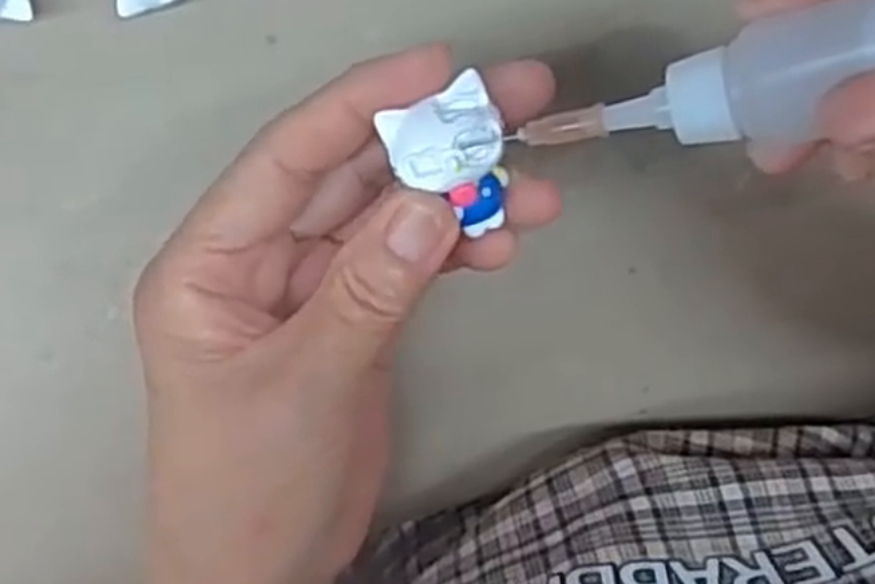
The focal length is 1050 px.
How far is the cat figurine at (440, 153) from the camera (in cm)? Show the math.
Edge pixels: (425, 98), (490, 234)
Actual size ~ 3.3 cm
Apparent size = sqrt((490 - 425)**2 + (234 - 98)**2) = 151 px
Depth = focal length * actual size / apparent size = 1050 * 3.3 / 151 = 22.9 cm
